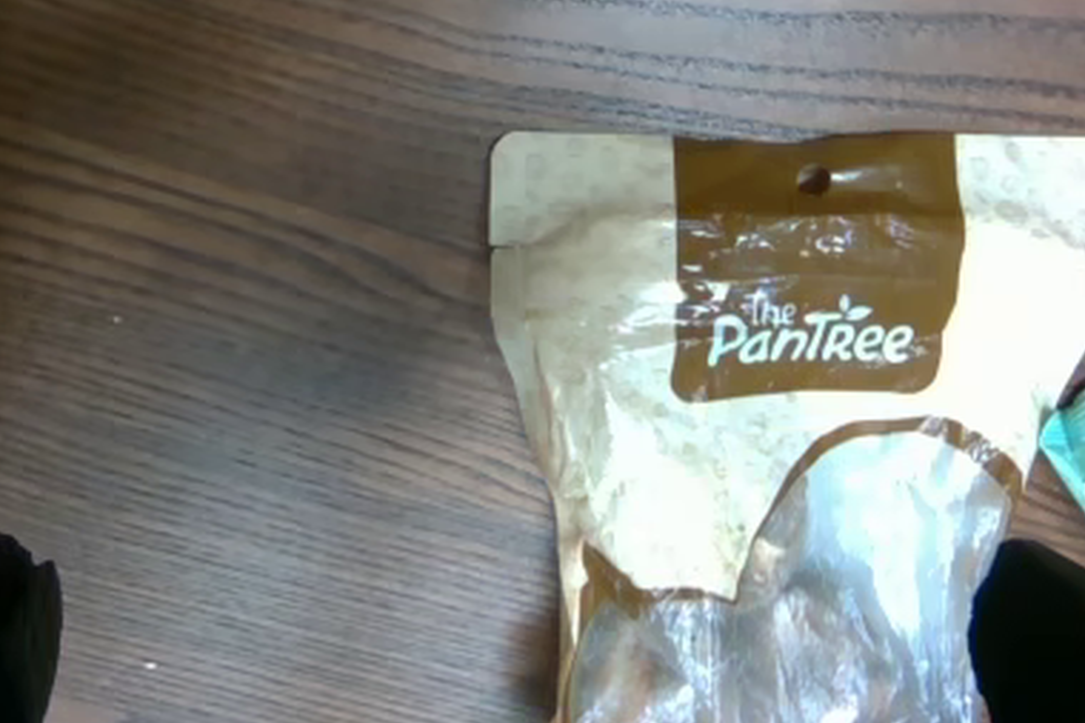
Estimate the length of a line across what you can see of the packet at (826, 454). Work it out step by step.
Physical span ≈ 12.9 cm
Opposite edges: (538, 454), (1032, 454)
Span in pixels = 1032 − 538 = 494 px
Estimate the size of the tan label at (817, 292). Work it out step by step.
Physical span ≈ 6.0 cm
Opposite edges: (813, 140), (820, 389)
Span in pixels = √((820 − 813)² + (389 − 140)²) = 249 px
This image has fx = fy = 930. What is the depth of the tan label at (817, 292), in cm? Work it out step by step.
Depth = focal length × physical span / span in pixels = 930 × 6.0 / 249 = 22.4 cm
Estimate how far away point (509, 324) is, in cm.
22.0
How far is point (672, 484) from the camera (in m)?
0.21
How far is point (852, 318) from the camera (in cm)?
21.9
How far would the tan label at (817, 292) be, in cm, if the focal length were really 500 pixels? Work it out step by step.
Depth = focal length × physical span / span in pixels = 500 × 6.0 / 249 = 12.0 cm
